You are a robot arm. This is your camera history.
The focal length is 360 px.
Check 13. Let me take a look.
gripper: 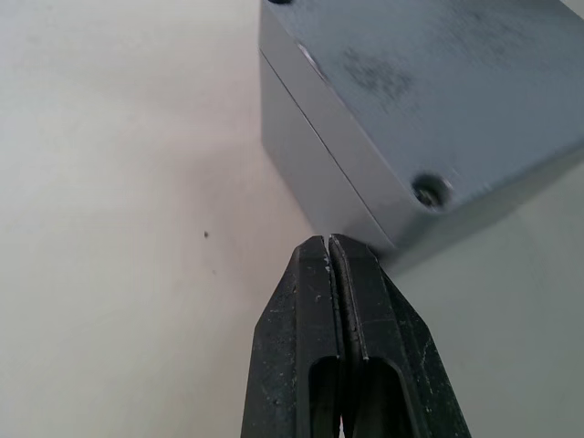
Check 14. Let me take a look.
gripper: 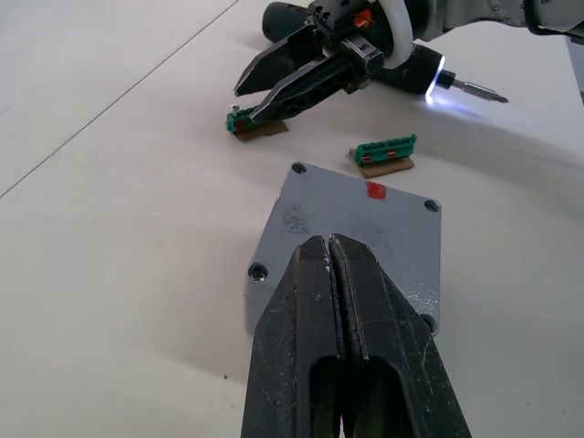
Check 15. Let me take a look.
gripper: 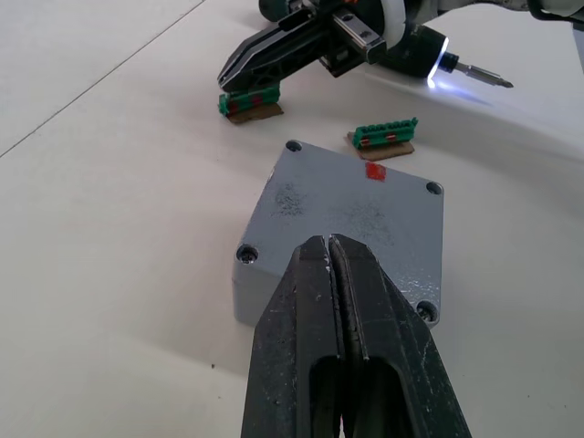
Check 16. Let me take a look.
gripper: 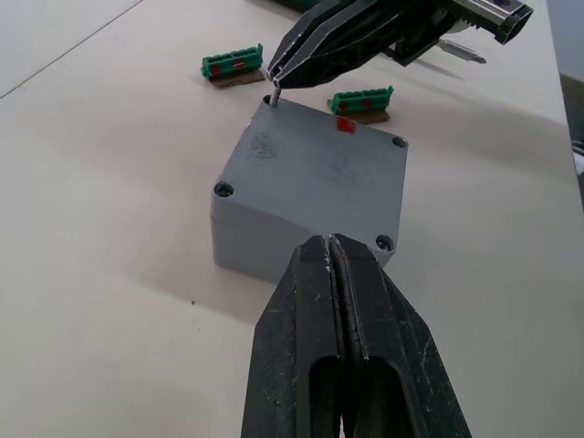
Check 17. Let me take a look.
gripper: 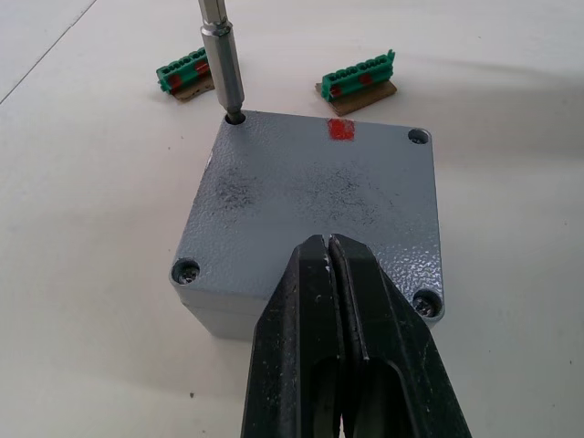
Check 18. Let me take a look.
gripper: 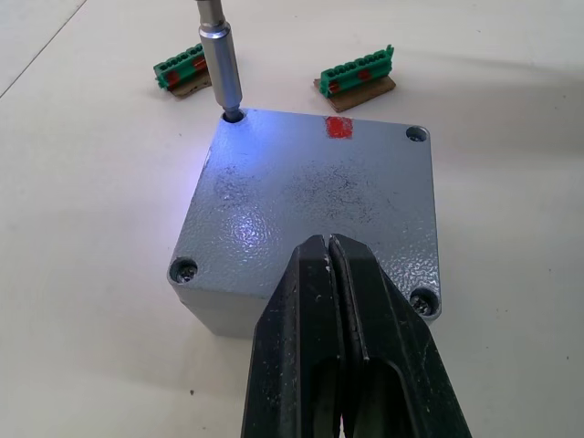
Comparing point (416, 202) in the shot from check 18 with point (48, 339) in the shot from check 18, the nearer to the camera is point (416, 202) in the shot from check 18.
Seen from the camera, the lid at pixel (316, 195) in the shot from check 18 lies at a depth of 11.4 cm.
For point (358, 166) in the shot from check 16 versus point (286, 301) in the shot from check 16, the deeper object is point (358, 166) in the shot from check 16.
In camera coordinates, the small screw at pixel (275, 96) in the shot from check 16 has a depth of 16.1 cm.
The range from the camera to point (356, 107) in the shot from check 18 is 20.3 cm.
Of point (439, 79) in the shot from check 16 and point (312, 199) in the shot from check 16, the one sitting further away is point (439, 79) in the shot from check 16.
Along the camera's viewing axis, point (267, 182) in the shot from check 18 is 11.6 cm out.
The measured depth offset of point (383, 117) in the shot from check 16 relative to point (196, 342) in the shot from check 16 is 11.0 cm.
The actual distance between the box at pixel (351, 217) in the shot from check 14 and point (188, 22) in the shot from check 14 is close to 32.9 cm.
